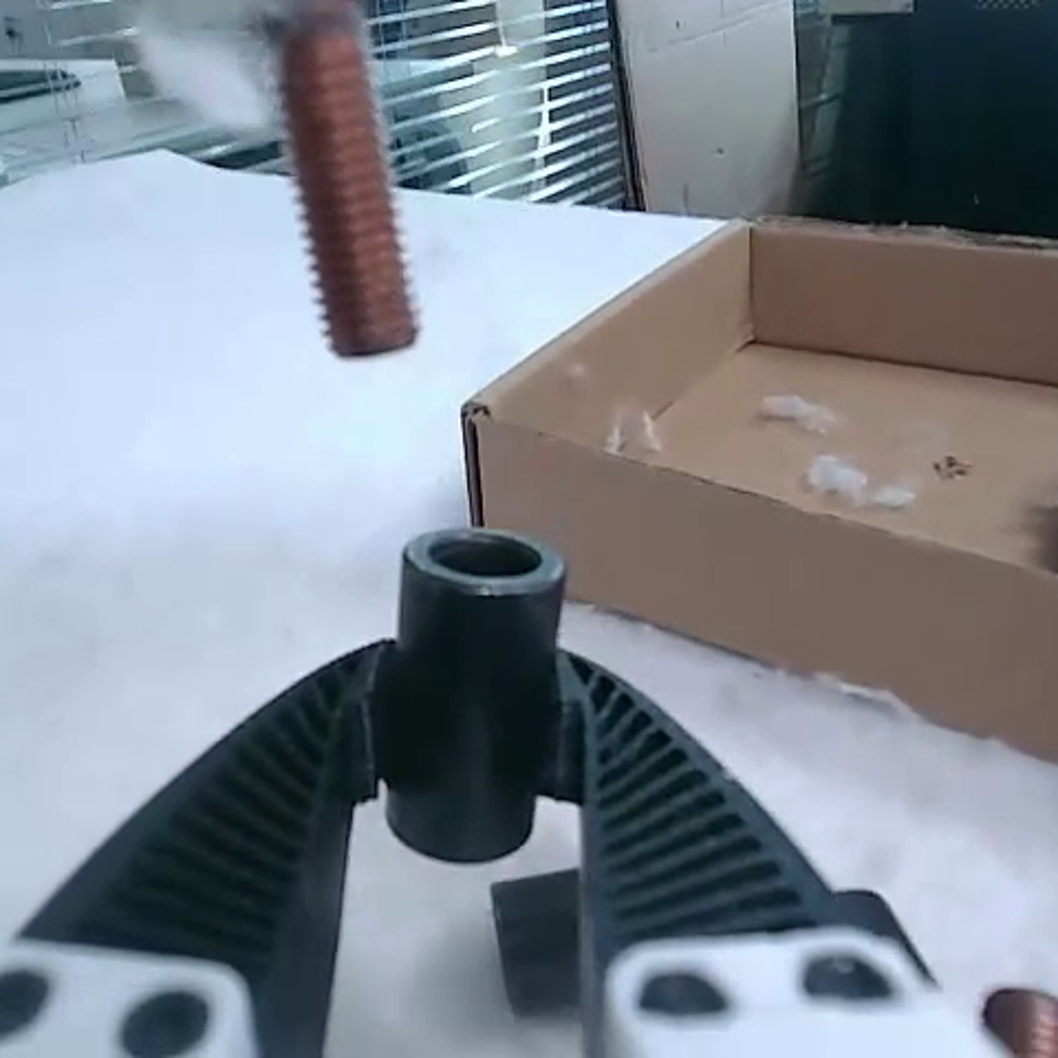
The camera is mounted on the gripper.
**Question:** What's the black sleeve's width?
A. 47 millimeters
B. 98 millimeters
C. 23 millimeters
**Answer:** C.

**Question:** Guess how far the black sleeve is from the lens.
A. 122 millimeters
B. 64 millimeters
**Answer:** A.

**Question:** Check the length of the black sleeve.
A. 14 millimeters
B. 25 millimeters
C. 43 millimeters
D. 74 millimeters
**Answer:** C.

